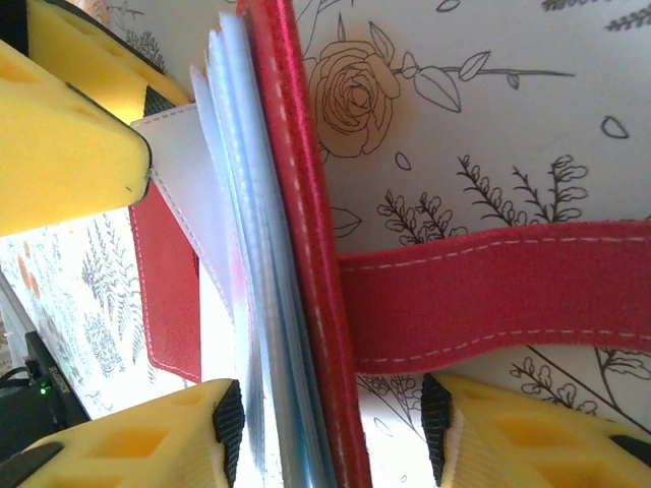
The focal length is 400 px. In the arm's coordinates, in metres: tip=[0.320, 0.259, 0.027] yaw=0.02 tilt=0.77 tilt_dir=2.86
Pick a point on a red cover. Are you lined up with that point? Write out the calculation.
Red cover: at (306, 203)
Spot straight below the gripper: (333, 394)
Error right in the image: about 0.003 m
Error up in the image: about 0.046 m
Image right, in the arm's axes = (cos(yaw), sin(yaw)) = (cos(0.02), sin(0.02)) = (1.000, 0.020)
Image up, in the arm's axes = (-sin(yaw), cos(yaw)) = (-0.020, 1.000)
Move = error right * image right + error up * image up = 0.003 * (1.000, 0.020) + 0.046 * (-0.020, 1.000) = (0.002, 0.046) m
New position = tip + move = (0.320, 0.259) + (0.002, 0.046) = (0.322, 0.305) m
Distance to move = sqrt(0.002^2 + 0.046^2) = 0.046 m
Lined up (within 0.02 m)? 0.046 >= 0.02, so no
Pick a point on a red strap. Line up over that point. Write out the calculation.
Red strap: at (488, 295)
Spot straight below the gripper: (333, 394)
Error right in the image: about 0.031 m
Error up in the image: about 0.029 m
Image right, in the arm's axes = (cos(yaw), sin(yaw)) = (cos(0.02), sin(0.02)) = (1.000, 0.020)
Image up, in the arm's axes = (-sin(yaw), cos(yaw)) = (-0.020, 1.000)
Move = error right * image right + error up * image up = 0.031 * (1.000, 0.020) + 0.029 * (-0.020, 1.000) = (0.030, 0.030) m
New position = tip + move = (0.320, 0.259) + (0.030, 0.030) = (0.350, 0.289) m
Distance to move = sqrt(0.030^2 + 0.030^2) = 0.042 m
Lined up before the move (within 0.02 m)? 0.042 >= 0.02, so no
